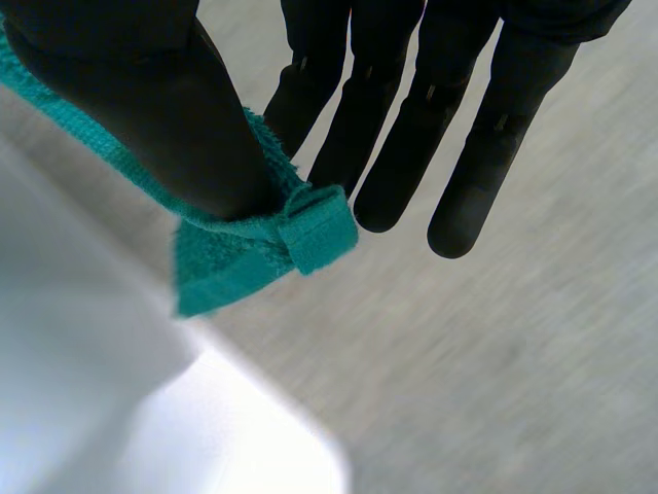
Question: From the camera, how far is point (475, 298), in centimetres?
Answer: About 54.8 cm.

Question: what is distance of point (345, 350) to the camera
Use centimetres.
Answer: About 57.2 cm.

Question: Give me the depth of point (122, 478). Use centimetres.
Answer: About 30.3 cm.

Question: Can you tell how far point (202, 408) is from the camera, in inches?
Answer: About 17.0 in.

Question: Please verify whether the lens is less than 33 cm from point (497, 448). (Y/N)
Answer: N.

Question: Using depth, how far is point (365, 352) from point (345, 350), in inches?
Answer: About 1.1 in.

